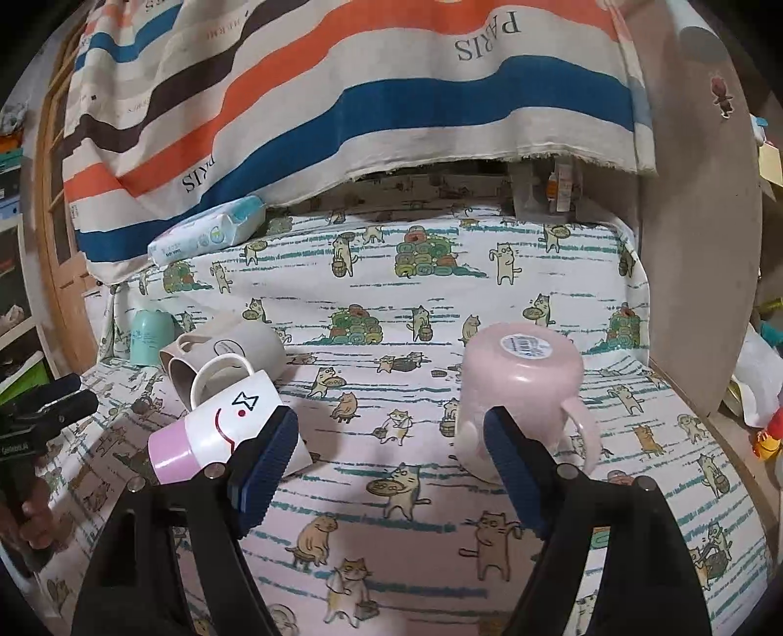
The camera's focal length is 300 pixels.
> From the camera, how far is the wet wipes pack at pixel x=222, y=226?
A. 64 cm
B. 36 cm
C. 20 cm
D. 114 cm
B
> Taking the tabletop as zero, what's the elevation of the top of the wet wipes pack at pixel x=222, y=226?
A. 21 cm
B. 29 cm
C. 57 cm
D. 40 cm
A
